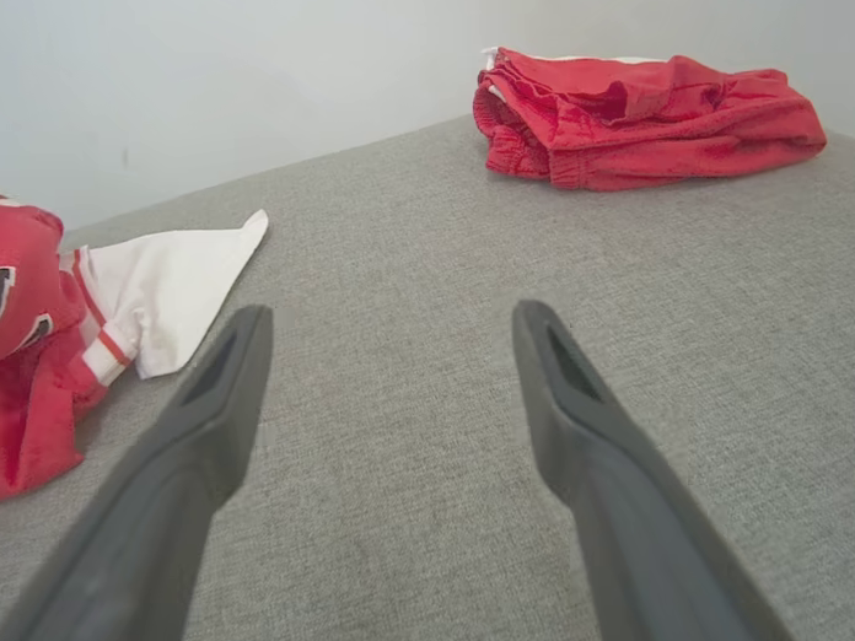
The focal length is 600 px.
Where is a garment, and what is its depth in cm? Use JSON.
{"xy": [606, 125], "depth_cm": 30.0}
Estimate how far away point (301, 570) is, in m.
0.180
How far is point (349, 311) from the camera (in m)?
0.270
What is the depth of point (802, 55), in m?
0.684
